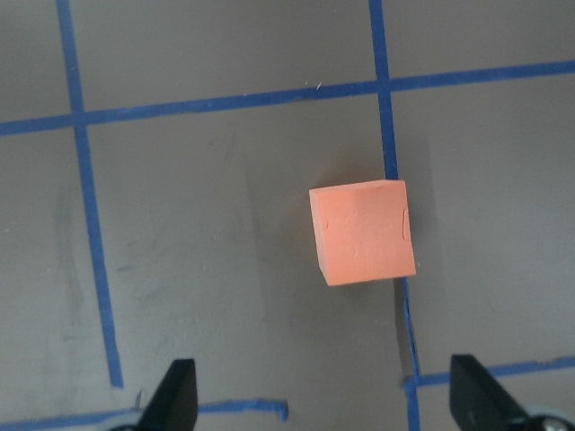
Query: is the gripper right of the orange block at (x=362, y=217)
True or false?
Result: false
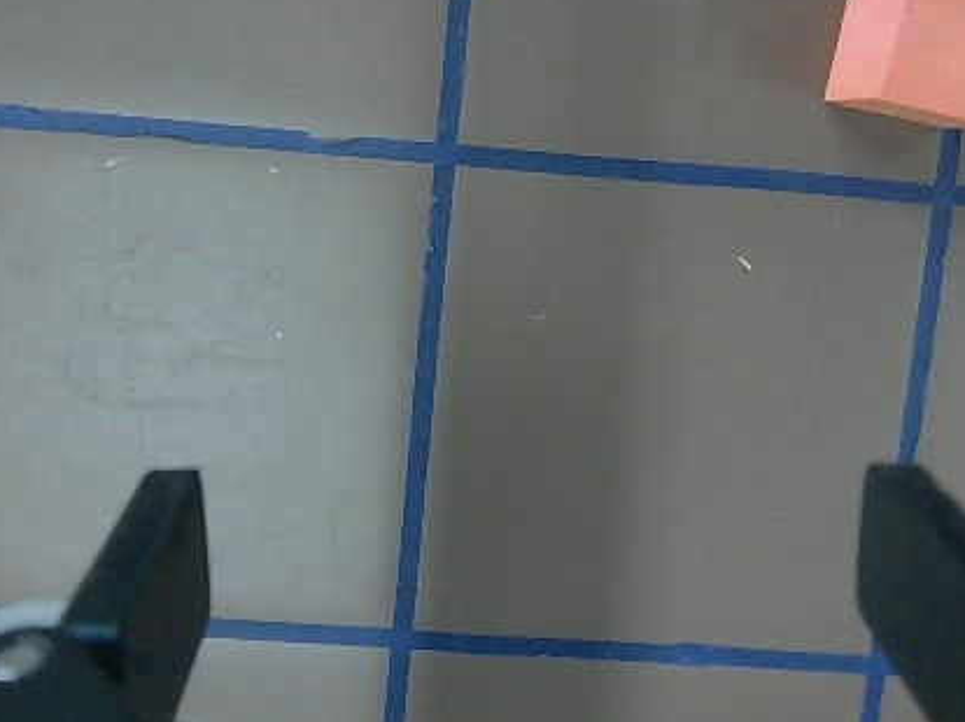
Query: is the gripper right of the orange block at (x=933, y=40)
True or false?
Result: false
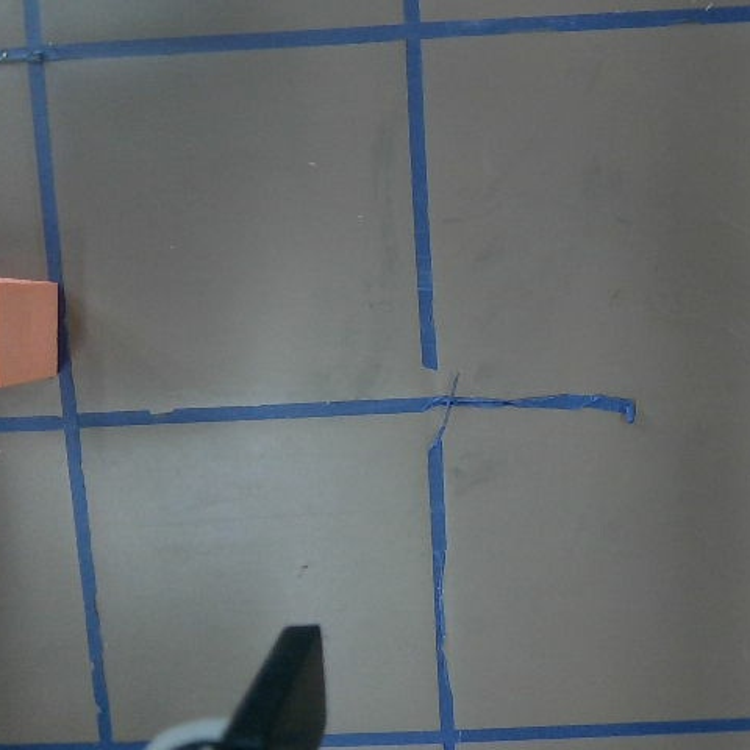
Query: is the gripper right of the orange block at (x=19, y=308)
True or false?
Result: true
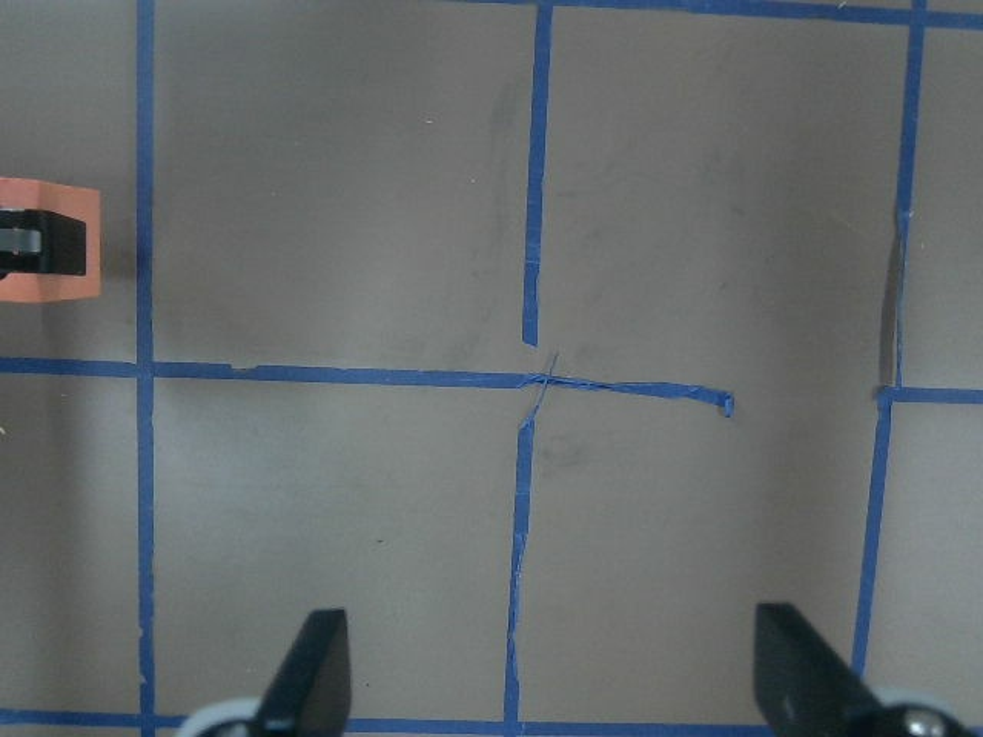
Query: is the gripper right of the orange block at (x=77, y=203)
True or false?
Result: true
